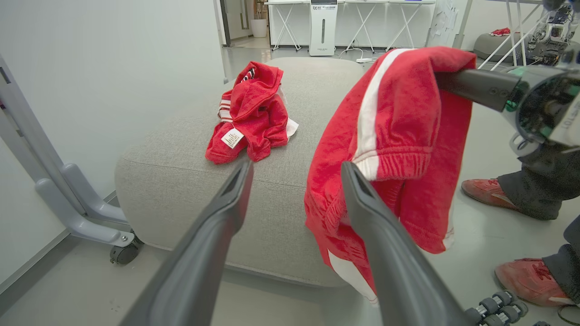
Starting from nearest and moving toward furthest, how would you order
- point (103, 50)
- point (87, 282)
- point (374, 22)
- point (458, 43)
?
1. point (87, 282)
2. point (103, 50)
3. point (458, 43)
4. point (374, 22)

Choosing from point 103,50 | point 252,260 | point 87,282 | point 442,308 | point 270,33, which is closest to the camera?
point 442,308

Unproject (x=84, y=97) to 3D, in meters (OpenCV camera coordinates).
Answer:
(-0.577, -0.167, 0.597)

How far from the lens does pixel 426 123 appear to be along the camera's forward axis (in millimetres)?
134

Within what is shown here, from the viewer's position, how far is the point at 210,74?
1.175 m

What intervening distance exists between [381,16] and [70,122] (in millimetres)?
3578

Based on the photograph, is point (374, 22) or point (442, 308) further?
point (374, 22)

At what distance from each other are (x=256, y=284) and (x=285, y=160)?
350mm

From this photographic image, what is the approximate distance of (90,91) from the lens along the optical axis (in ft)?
2.003

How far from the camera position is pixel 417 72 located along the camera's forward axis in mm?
137

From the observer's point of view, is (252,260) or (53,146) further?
(53,146)

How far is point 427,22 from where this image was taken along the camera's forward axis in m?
2.636

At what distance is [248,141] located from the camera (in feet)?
1.191

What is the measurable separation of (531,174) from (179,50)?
1.306m

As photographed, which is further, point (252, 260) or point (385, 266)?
point (252, 260)

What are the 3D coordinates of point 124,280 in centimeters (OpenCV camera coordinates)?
(-41.8, 31.5, 54.1)

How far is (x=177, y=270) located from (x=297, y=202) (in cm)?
30.6

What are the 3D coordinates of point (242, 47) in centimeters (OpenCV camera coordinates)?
(-85.5, -199.2, 399.7)

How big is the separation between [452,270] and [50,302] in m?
0.997

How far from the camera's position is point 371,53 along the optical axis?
3228 millimetres

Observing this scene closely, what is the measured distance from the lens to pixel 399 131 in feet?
0.451

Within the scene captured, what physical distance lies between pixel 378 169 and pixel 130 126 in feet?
2.851

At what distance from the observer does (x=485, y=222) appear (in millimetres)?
667
